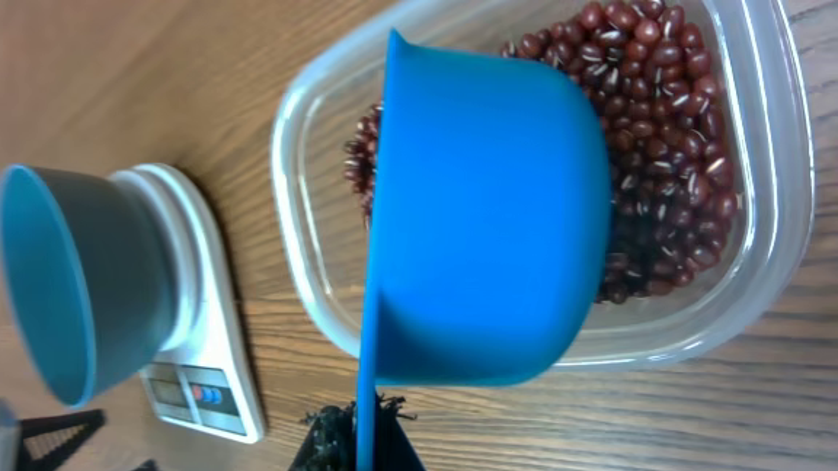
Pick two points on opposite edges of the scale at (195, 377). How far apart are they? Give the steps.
Physical span ≈ 21.8 cm
Edges: (148, 164), (210, 433)
Span in the image = sqrt((210 - 148)^2 + (433 - 164)^2) = 276 px
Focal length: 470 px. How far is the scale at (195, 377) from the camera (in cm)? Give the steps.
Depth = focal length * physical span / span in the image = 470 * 21.8 / 276 = 37.1 cm
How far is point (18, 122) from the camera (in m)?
0.590
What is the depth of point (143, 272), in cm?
29.7
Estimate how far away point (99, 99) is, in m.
0.440
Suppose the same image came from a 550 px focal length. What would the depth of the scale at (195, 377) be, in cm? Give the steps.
Depth = focal length * physical span / span in the image = 550 * 21.8 / 276 = 43.4 cm
